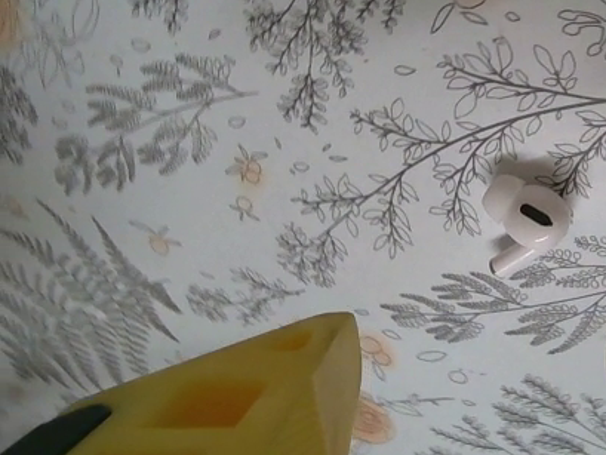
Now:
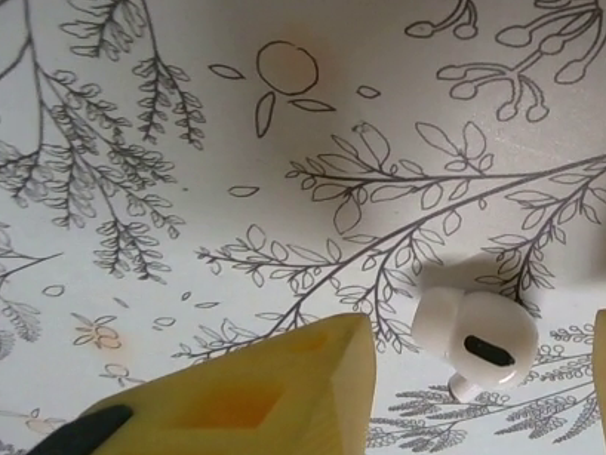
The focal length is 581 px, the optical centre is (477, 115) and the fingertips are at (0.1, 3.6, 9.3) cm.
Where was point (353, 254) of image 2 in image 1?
[458, 137]
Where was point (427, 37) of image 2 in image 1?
out of view
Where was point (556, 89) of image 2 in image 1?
out of view
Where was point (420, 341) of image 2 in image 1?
[479, 225]
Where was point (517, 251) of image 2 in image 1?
[571, 159]
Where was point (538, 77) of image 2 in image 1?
out of view
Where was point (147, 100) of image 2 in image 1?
out of view
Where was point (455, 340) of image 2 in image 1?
[507, 224]
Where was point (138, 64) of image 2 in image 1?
out of view
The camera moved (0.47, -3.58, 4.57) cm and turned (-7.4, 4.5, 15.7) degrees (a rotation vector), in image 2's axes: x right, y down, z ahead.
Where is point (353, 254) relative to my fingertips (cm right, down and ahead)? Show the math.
Match in image 1: (458, 137)
Lens distortion: small
With the camera's turn undone = (458, 137) rotated by (7.4, -4.5, -15.7) degrees = (409, 73)
Shift in y = 73 - 254 = -181 px
Pixels from centre = 73 - 115 = -42 px
Depth = (focal length * move down - pixels from centre * move ahead) / shift = (581 * (-3.58) - (-42) * 4.57) / (-181) = (-2079.98 - (-191.94)) / (-181) = -1888.04 / (-181) = 10.4 cm
Right of the camera = (x - centre x) * depth / focal length = (353 - 477) * 10.4 / 581 = -2.2 cm
Down from the camera = (y - centre y) * depth / focal length = (254 - 115) * 10.4 / 581 = 2.5 cm
From the fingertips = (right, down, depth) - fingertips = (-2.2, 2.5, 10.4) - (0.1, 3.6, 9.3) = (-2.3, -1.1, 1.1) cm
If I closed now, would that point be between the fingertips? maybe
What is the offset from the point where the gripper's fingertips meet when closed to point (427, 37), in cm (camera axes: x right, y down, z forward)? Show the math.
Match in image 1: out of view, so can't triangulate
Estimated depth: about 7.6 cm
Right of the camera = (x - centre x) * depth / focal length = (427 - 477) * 7.6 / 581 = -0.7 cm
Down from the camera = (y - centre y) * depth / focal length = (37 - 115) * 7.6 / 581 = -1.0 cm
From the fingertips = (right, down, depth) - fingertips = (-0.7, -1.0, 7.6) - (0.1, 3.6, 9.3) = (-0.8, -4.6, -1.7) cm
If I closed now, would that point be between the fingertips? no
